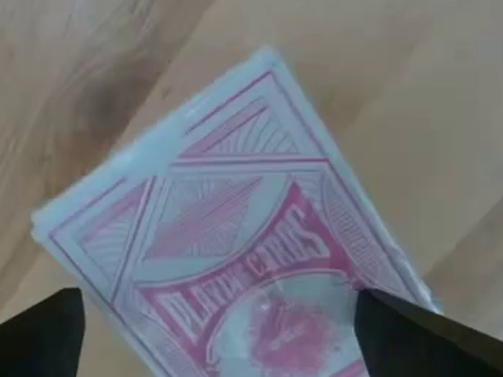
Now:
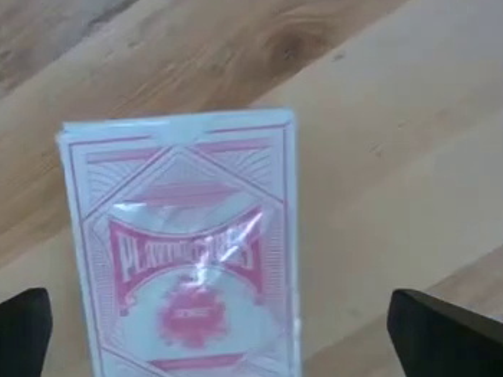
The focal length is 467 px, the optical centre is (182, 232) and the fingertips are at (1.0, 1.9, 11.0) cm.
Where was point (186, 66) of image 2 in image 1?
[3, 169]
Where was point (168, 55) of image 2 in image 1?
out of view
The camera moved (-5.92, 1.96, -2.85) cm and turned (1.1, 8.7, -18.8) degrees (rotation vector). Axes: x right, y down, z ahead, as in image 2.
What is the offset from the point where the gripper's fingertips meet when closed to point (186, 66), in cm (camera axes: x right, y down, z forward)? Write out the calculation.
Same point in image 1: (3, 169)
Lens distortion: small
Corrected for the turn = (3, 169) rotated by (-1.1, -8.7, 18.8) degrees = (-50, 104)
Disparity in x = -50 - 186 = -236 px
Pixels from centre = -50 - 182 = -232 px
Depth = (focal length * move right - pixels from centre * move ahead) / disparity = (467 * (-5.92) - (-232) * (-2.85)) / (-236) = (-2764.64 - 661.2) / (-236) = -3425.84 / (-236) = 14.5 cm
Right of the camera = (x - centre x) * depth / focal length = (186 - 182) * 14.5 / 467 = 0.1 cm
Down from the camera = (y - centre y) * depth / focal length = (66 - 232) * 14.5 / 467 = -5.2 cm
From the fingertips = (right, down, depth) - fingertips = (0.1, -5.2, 14.5) - (1.0, 1.9, 11.0) = (-0.9, -7.1, 3.5) cm
Between the fingers? no
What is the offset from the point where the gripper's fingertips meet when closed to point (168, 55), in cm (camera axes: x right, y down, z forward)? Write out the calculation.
Same point in image 1: out of view, so can't triangulate
Depth ~ 14.4 cm
Right of the camera = (x - centre x) * depth / focal length = (168 - 182) * 14.4 / 467 = -0.4 cm
Down from the camera = (y - centre y) * depth / focal length = (55 - 232) * 14.4 / 467 = -5.5 cm
From the fingertips = (right, down, depth) - fingertips = (-0.4, -5.5, 14.4) - (1.0, 1.9, 11.0) = (-1.4, -7.4, 3.4) cm
Between the fingers? no
